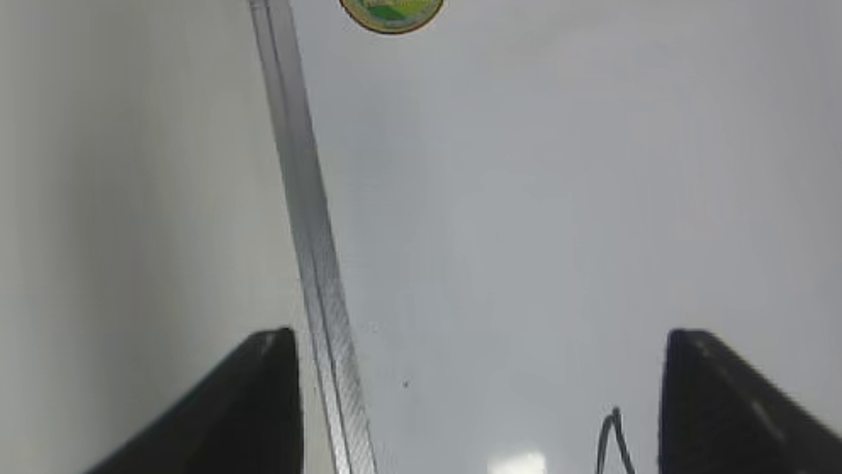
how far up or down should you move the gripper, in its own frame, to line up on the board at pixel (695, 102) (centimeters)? down by 4
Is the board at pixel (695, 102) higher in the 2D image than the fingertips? yes
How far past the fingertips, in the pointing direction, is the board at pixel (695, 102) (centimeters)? 31
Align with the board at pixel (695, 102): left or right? right
